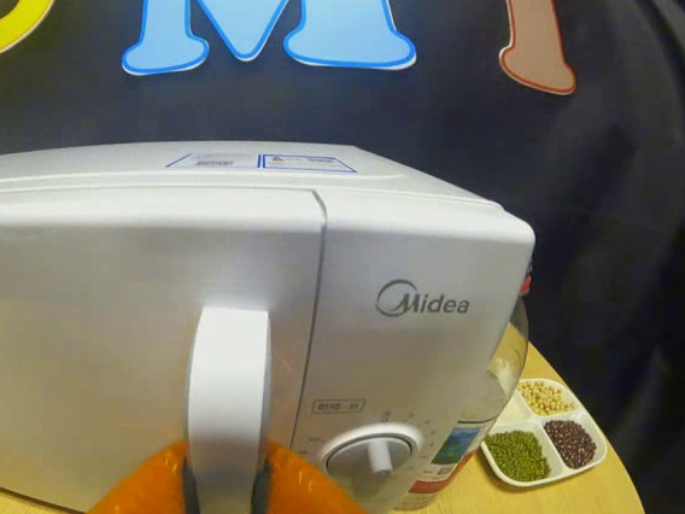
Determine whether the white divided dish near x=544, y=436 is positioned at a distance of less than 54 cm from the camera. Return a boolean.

True

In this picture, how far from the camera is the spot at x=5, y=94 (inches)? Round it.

Around 15 in.

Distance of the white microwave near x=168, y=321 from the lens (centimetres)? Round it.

11 cm.

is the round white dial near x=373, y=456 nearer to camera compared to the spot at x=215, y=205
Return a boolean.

False

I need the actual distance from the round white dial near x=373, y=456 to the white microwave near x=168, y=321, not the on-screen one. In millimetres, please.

~95 mm

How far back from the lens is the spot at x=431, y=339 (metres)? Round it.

Around 0.12 m.

